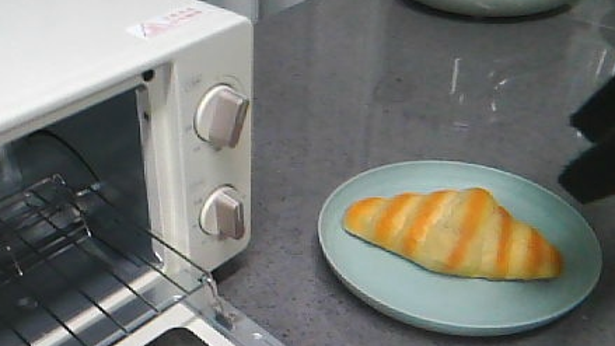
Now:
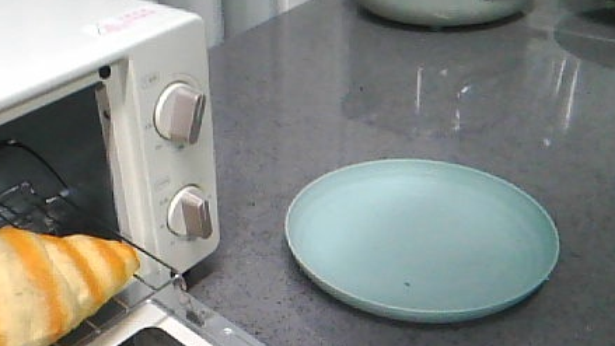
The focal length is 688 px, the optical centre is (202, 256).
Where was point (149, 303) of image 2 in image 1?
[178, 303]
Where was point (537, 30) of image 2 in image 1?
[581, 23]
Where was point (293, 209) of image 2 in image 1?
[327, 209]
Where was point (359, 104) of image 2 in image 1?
[395, 95]
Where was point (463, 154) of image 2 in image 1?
[500, 155]
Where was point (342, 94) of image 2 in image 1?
[377, 85]
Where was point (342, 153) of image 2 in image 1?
[376, 148]
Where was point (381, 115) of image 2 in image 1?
[417, 109]
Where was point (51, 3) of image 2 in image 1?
out of view
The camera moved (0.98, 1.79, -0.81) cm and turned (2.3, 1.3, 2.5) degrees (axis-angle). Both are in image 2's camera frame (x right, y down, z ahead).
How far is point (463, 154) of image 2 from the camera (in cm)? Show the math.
Same point in image 1: (500, 155)
Lens distortion: small
With the camera's turn undone = (500, 155) rotated by (-2.3, -1.3, -2.5) degrees = (476, 172)
Disparity in y = 172 - 154 = 18 px
Pixels from centre = 172 - 256 = -84 px
Depth = (focal length * move down - pixels from centre * move ahead) / disparity = (688 * 1.79 - (-84) * (-0.81)) / 18 = (1231.52 - 68.04) / 18 = 1163.48 / 18 = 64.6 cm
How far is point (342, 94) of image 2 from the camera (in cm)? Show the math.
Same point in image 1: (377, 85)
Lens distortion: small
With the camera's turn undone = (377, 85) rotated by (-2.3, -1.3, -2.5) degrees = (352, 108)
Disparity in y = 108 - 94 = 14 px
Pixels from centre = 108 - 256 = -148 px
Depth = (focal length * move down - pixels from centre * move ahead) / disparity = (688 * 1.79 - (-148) * (-0.81)) / 14 = (1231.52 - 119.88) / 14 = 1111.64 / 14 = 79.4 cm
